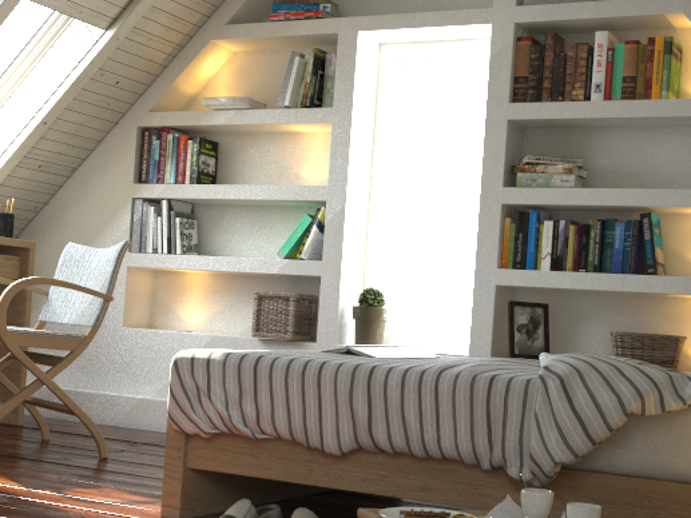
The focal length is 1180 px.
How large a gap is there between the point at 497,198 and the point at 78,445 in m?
1.90

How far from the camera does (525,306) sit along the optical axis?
453 centimetres

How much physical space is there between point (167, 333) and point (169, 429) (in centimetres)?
230

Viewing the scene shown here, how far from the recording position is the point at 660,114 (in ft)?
14.3

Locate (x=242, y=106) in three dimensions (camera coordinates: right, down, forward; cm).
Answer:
(-45, -67, 524)

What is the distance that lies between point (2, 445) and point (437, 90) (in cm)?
237

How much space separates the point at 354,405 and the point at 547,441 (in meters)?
0.51

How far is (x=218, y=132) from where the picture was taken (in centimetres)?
554

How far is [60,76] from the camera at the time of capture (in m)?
5.12

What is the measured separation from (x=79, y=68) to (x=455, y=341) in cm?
197

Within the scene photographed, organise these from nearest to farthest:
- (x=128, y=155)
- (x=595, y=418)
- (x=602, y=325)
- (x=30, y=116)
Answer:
(x=595, y=418)
(x=602, y=325)
(x=30, y=116)
(x=128, y=155)

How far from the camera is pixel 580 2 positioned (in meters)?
4.55

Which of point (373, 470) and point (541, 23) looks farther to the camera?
point (541, 23)

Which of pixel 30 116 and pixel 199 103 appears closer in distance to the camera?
pixel 30 116

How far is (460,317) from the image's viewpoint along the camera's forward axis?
16.6 ft

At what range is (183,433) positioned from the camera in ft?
10.0

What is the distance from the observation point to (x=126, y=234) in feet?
18.1

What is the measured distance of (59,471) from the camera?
3785 millimetres

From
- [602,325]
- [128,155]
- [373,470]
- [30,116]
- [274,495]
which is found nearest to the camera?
[373,470]

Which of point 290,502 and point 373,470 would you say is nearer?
point 373,470

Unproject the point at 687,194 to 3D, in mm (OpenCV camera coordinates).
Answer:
(1251, -235, 4295)

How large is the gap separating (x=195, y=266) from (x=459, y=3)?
1625 millimetres

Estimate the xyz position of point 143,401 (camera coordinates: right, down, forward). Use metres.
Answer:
(-0.91, 0.64, 5.29)
